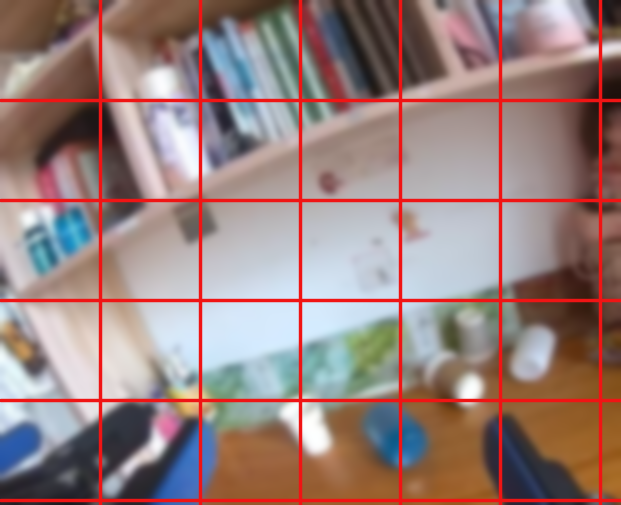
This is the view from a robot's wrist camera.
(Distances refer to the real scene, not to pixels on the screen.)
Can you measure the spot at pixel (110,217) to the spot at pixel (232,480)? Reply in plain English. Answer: Roughly 536 mm in a straight line.
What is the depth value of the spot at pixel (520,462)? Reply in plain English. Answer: It's about 77 mm away.
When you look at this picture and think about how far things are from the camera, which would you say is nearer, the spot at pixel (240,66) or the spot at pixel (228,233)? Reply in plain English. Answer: It looks like the spot at pixel (240,66) is nearer.
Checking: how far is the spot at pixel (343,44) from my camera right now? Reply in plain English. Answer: Roughly 539 mm.
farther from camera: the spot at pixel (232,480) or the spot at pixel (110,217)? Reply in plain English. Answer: It's the spot at pixel (110,217).
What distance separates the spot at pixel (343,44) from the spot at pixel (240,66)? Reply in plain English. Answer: That's roughly 150 mm.
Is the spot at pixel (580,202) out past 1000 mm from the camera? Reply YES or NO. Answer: NO
